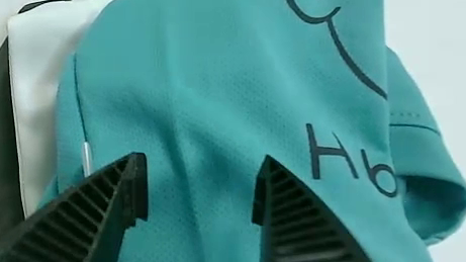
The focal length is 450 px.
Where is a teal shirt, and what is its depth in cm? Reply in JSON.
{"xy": [233, 63], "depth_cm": 15.3}
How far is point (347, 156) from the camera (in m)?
0.15
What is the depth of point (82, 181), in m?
0.12
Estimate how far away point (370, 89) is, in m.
0.17
